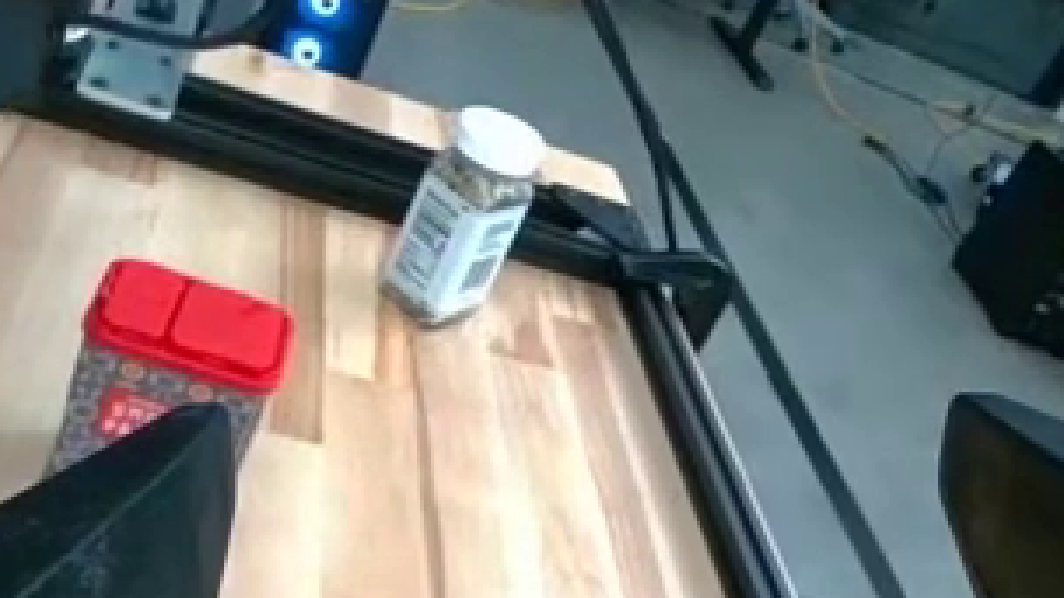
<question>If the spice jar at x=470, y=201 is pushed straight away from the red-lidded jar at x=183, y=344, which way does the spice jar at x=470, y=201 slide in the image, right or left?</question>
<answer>Right.</answer>
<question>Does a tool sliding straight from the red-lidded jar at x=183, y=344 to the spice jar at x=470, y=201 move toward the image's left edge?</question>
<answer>No.</answer>
